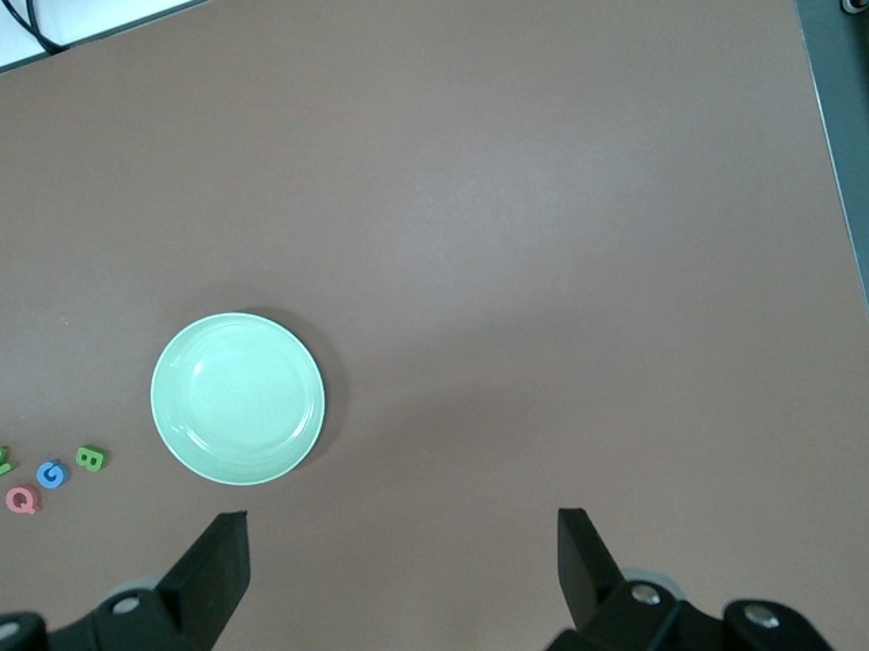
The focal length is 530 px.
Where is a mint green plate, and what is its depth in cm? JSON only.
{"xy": [236, 385], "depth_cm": 60.9}
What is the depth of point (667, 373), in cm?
59.9
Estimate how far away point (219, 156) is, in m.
0.587
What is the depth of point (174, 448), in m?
0.594
